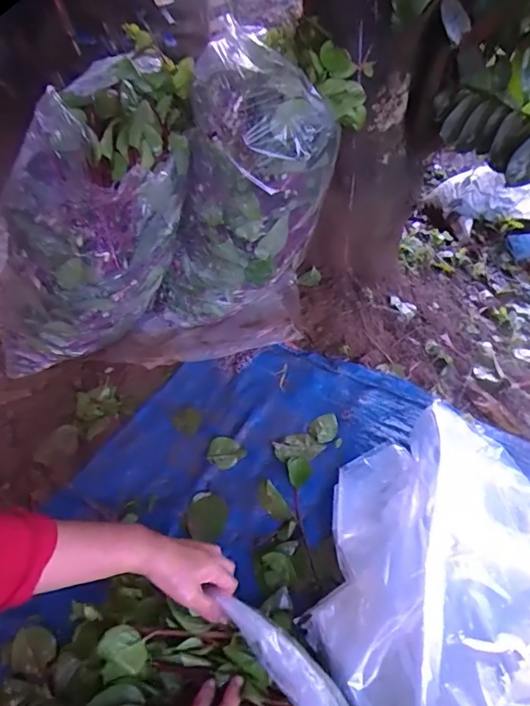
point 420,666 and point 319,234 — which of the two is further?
point 319,234

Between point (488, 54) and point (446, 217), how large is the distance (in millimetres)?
994

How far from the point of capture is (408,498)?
69.8 centimetres

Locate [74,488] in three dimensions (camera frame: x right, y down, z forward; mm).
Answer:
(-304, 216, 810)

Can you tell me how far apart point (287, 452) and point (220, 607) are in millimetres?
290

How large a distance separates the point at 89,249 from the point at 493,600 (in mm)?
638

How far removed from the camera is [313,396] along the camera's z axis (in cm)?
86.6

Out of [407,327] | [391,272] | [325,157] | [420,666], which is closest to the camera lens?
[420,666]

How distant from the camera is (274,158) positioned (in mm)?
707

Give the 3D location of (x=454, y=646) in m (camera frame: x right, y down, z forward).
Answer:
(0.209, 0.325, 0.565)

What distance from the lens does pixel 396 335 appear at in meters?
1.03

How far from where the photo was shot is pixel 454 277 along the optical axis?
4.862ft

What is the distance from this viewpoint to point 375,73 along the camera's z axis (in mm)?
816

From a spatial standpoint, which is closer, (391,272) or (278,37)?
(278,37)

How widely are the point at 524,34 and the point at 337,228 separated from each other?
461mm

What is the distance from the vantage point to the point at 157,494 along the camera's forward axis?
80.0 centimetres

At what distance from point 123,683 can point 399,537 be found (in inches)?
14.26

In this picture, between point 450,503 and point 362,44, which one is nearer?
point 450,503

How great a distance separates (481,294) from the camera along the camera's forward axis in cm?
142.2

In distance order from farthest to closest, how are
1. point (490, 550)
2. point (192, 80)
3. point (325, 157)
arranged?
point (325, 157), point (192, 80), point (490, 550)

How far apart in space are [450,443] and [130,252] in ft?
1.72

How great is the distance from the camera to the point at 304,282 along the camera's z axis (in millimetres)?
1116

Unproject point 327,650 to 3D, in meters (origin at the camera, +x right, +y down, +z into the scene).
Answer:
(0.077, 0.365, 0.626)
